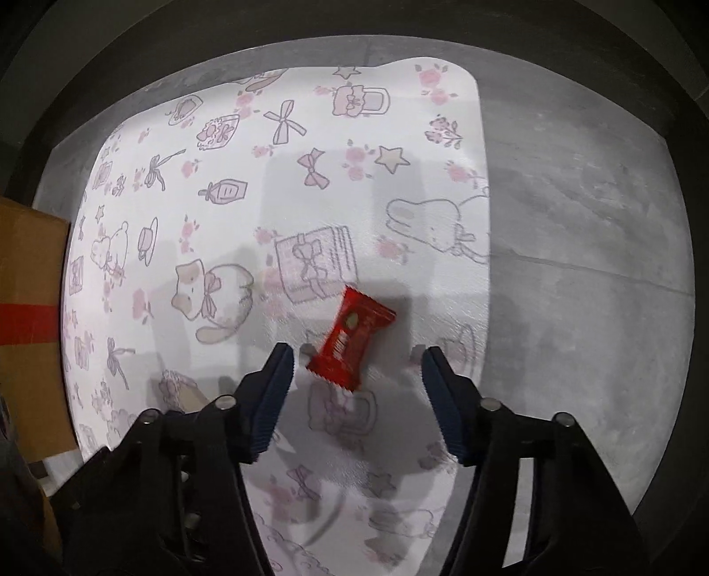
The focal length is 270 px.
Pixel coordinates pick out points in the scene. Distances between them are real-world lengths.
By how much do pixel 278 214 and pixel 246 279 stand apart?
3.8 centimetres

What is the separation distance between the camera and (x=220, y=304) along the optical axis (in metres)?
0.139

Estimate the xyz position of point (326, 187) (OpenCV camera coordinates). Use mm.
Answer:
(-12, -54, 135)

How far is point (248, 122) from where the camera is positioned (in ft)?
0.489

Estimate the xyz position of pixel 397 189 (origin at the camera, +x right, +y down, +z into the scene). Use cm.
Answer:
(2.3, -5.1, 12.9)

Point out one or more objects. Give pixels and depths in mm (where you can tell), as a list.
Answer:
- brown cardboard box (26, 319)
- grey table (584, 265)
- red snack packet (349, 339): 116 mm

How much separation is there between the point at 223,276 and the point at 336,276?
6.4 cm

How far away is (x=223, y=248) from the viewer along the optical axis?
0.463ft

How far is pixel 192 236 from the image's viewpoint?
146mm

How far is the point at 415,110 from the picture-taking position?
0.427 feet

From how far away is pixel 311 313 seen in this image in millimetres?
130

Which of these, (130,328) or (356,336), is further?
(130,328)

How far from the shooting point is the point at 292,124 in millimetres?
143

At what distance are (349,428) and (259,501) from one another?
85 millimetres

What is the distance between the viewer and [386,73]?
0.133 m

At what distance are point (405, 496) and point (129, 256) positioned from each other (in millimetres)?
255
